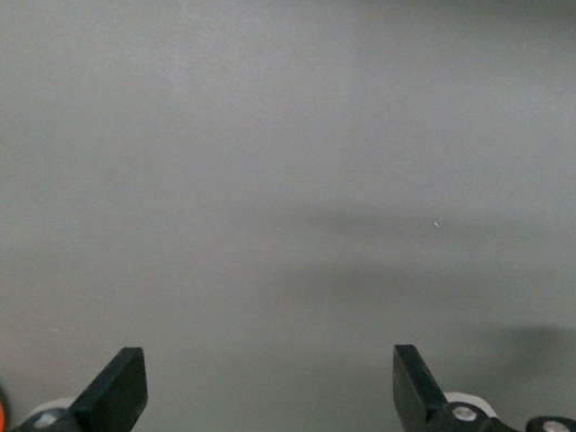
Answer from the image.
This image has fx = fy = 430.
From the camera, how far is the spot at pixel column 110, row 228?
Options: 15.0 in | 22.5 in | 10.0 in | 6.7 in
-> 22.5 in
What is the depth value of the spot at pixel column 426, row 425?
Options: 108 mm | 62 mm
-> 108 mm
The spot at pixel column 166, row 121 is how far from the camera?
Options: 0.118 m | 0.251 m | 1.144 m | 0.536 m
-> 0.536 m
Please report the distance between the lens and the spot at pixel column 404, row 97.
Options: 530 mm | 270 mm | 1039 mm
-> 530 mm
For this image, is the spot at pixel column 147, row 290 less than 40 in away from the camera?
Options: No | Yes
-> Yes
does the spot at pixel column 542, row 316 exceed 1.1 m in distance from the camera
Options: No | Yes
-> No
